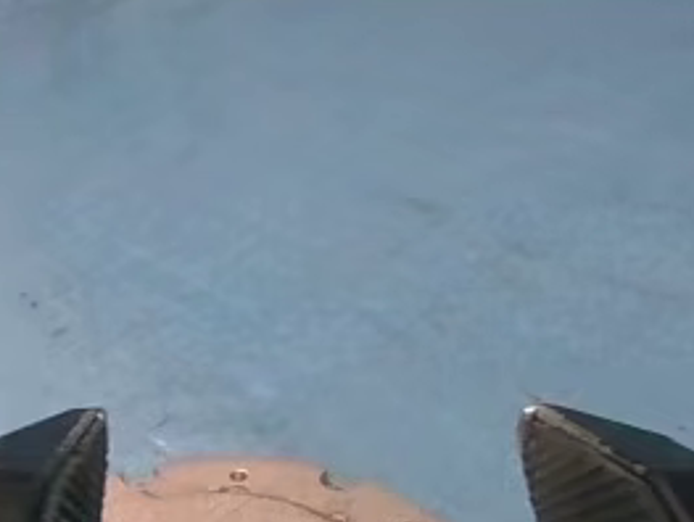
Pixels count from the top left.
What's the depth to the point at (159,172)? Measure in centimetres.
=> 35.7 centimetres or so.
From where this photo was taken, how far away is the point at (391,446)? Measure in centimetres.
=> The camera is 23.4 centimetres from the point at (391,446).
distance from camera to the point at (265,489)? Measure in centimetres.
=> 16.6 centimetres from the camera.
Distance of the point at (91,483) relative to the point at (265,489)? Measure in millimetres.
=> 79 millimetres
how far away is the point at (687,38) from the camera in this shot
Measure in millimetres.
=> It's 370 millimetres away.
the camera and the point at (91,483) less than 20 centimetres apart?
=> yep
